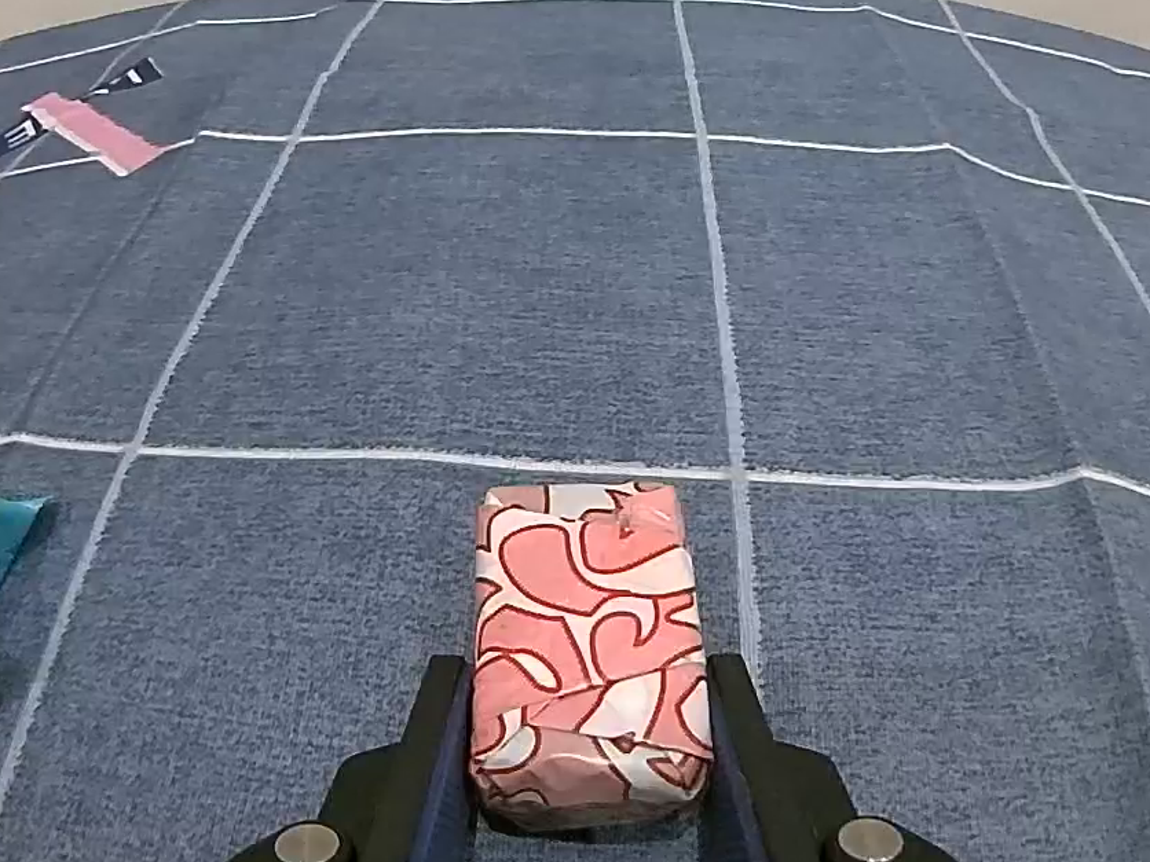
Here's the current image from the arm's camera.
Determine the physical width of the pink patterned pack.

0.030m.

Please tell me the depth of the pink patterned pack as seen from the camera.

0.108m.

